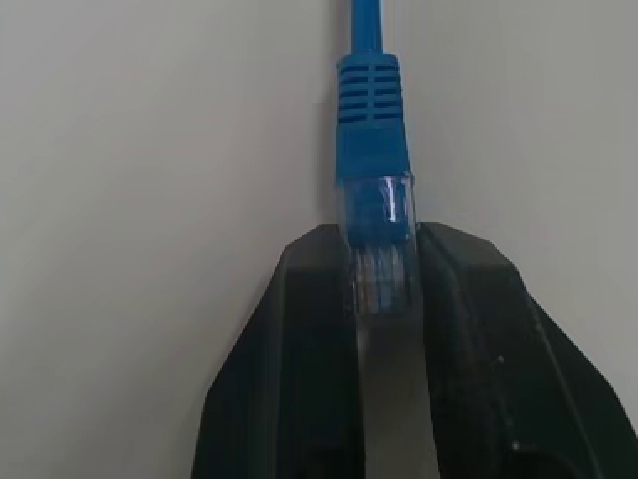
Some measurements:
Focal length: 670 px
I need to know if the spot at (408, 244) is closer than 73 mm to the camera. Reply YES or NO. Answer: NO.
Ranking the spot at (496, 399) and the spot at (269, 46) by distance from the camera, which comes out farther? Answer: The spot at (269, 46) is further.
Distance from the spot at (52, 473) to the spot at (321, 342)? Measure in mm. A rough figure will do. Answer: That's roughly 52 mm.
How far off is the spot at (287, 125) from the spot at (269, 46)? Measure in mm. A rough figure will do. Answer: About 17 mm apart.
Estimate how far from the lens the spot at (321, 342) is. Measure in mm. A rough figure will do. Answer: I'd say 69 mm.
